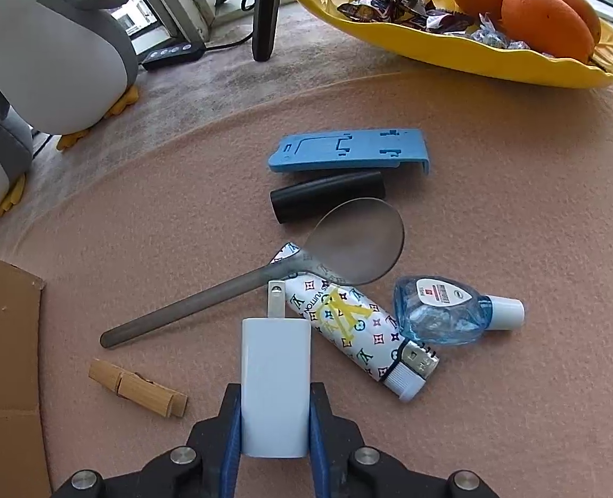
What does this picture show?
A gripper holds a white plug-like object above a brownish surface with a grey spoon, a patterned lighter, a small blue bottle, a clothespin, a black cylinder and a blue plastic piece, with a yellow bowl of orange fruit and wrapped sweets behind them.
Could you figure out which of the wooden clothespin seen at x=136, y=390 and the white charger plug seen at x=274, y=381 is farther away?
the wooden clothespin
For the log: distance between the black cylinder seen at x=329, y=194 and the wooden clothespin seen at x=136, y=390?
approximately 5.0 inches
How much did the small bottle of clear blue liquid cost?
The photo doesn't show what the bottle cost, so I can't tell.
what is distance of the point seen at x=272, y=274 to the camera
approximately 5.5 inches
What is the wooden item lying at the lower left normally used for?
It is normally used to clip laundry onto a clothesline.
